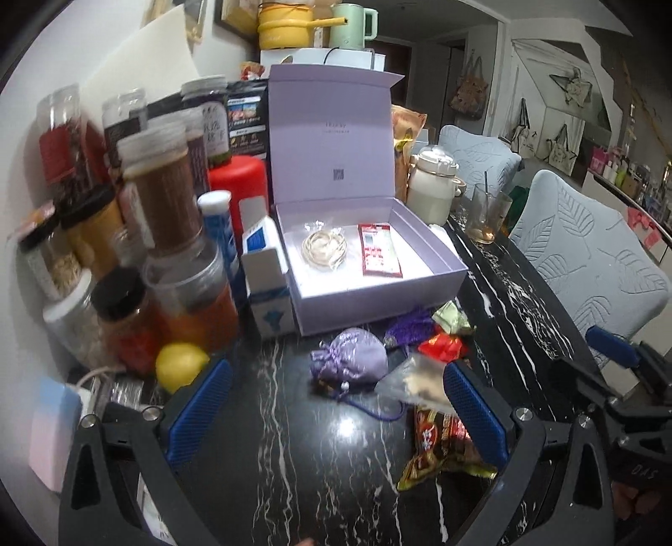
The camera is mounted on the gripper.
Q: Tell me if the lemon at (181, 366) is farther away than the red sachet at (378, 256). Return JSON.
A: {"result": false}
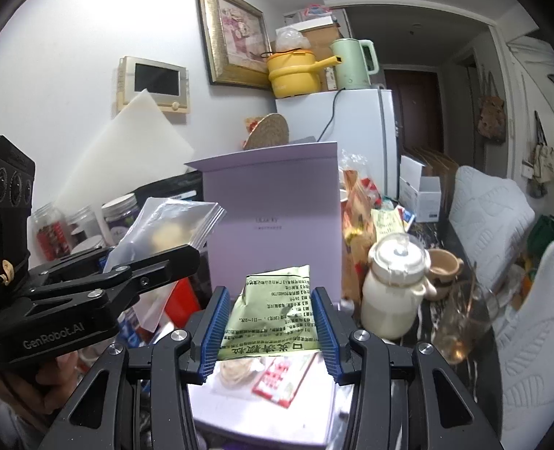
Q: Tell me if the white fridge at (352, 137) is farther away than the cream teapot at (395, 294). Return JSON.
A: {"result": true}
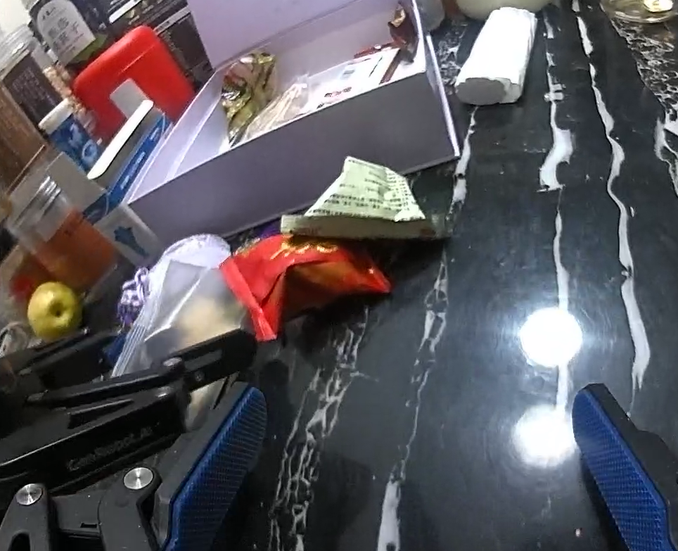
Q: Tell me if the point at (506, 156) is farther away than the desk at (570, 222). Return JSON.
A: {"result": true}
